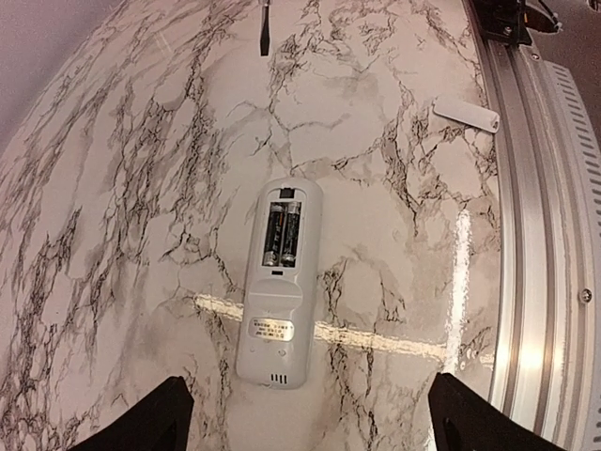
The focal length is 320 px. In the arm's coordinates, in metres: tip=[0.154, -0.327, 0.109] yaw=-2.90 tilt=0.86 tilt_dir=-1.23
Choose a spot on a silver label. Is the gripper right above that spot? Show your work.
Silver label: at (261, 328)
Where the gripper would land: (330, 383)
Error right in the image: about -0.038 m
Error up in the image: about 0.034 m
Image right, in the arm's axes = (cos(yaw), sin(yaw)) = (cos(-2.90), sin(-2.90)) = (-0.971, -0.239)
Image up, in the arm's axes = (-sin(yaw), cos(yaw)) = (0.239, -0.971)
Move = error right * image right + error up * image up = -0.038 * (-0.971, -0.239) + 0.034 * (0.239, -0.971) = (0.045, -0.024) m
Target = tip + move = (0.154, -0.327) + (0.045, -0.024) = (0.199, -0.351) m
Distance to move = sqrt(0.045^2 + (-0.024)^2) = 0.051 m
Lined up (within 0.02 m)? 0.051 >= 0.02, so no
